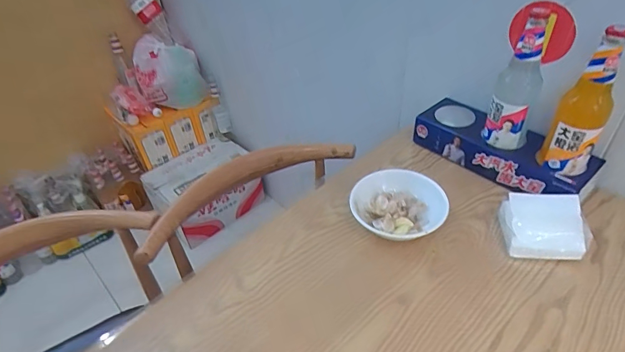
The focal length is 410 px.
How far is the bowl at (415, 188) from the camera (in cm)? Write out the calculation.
Opposite edges: (348, 204), (449, 204)
Physical span ≈ 16.4 cm
Apparent span = 449 - 348 = 101 px
Depth = focal length * physical span / apparent span = 410 * 16.4 / 101 = 66.6 cm
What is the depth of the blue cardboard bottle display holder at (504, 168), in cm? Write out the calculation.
Opposite edges: (415, 119), (592, 188)
Physical span ≈ 34.2 cm
Apparent span = sqrt((592 - 415)^2 + (188 - 119)^2) = 190 px
Depth = focal length * physical span / apparent span = 410 * 34.2 / 190 = 73.8 cm
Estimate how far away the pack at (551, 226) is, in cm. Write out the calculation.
Opposite edges: (500, 227), (588, 227)
Physical span ≈ 13.1 cm
Apparent span = 588 - 500 = 88 px
Depth = focal length * physical span / apparent span = 410 * 13.1 / 88 = 61.0 cm
